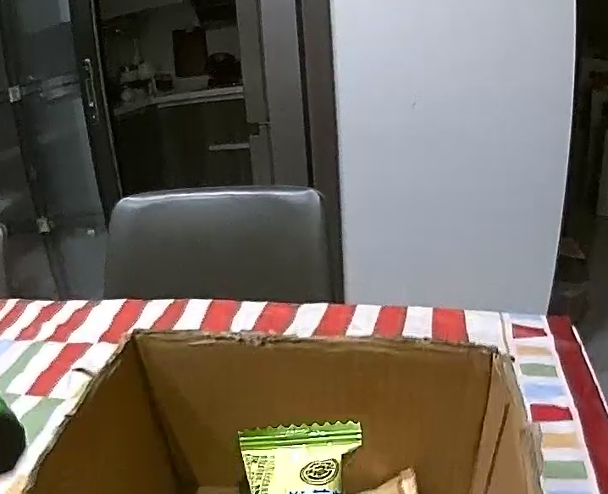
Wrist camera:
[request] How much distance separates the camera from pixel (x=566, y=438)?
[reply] 15.7 in
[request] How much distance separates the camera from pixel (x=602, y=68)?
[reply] 123.8 in
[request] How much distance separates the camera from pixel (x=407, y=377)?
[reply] 11.6 in
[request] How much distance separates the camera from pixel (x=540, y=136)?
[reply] 47.7 in
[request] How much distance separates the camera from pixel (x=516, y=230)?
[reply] 52.0 in
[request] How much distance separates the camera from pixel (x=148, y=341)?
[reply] 12.5 in
